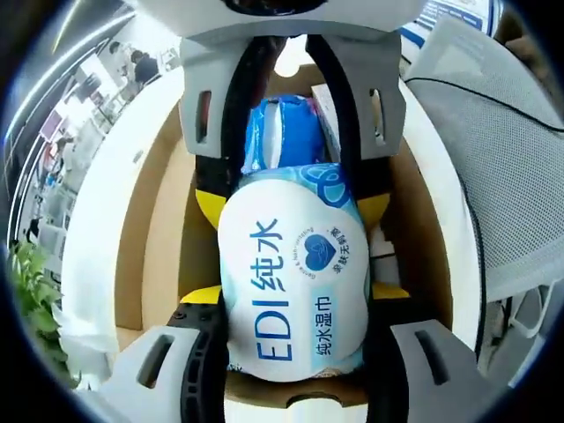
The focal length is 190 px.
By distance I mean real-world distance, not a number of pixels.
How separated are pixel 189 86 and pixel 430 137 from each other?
0.956ft

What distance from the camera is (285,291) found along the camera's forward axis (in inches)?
3.07

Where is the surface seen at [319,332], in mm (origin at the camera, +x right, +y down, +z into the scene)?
(13, 58, 69)

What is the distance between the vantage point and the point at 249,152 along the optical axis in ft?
0.54

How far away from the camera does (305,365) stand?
64 mm

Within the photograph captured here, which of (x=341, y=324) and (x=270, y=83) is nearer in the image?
(x=341, y=324)

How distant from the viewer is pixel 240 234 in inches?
3.56

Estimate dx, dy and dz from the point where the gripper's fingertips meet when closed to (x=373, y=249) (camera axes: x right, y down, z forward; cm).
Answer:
(7.0, -1.4, 1.4)

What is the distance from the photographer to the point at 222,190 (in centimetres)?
9.9

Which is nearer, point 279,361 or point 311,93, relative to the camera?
point 279,361

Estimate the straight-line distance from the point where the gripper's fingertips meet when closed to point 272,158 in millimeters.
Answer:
96

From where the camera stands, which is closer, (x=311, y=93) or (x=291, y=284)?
(x=291, y=284)

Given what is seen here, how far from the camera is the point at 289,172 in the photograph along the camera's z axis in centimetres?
10.6

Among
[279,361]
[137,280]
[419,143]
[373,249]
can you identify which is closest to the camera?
[279,361]

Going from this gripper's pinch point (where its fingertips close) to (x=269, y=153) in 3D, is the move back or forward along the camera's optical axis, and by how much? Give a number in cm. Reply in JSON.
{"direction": "forward", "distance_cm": 3.4}

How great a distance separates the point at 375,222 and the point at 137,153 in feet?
1.62

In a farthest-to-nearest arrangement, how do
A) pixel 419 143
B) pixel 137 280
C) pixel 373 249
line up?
pixel 419 143 > pixel 137 280 > pixel 373 249

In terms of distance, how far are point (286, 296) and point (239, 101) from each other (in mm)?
92

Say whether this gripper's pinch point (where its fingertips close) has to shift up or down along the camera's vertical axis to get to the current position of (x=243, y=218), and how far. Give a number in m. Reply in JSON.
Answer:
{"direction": "up", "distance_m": 0.043}

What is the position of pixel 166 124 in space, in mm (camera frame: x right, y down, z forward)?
(-195, -126, 227)

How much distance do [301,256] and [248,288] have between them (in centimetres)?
3.0

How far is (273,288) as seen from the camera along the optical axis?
79 mm

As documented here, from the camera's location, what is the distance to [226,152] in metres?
0.09

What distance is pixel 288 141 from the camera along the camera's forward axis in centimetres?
16.1

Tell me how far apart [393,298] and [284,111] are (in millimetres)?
185

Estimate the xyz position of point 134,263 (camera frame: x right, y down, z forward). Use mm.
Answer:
(-195, 74, 165)

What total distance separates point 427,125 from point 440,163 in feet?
0.25
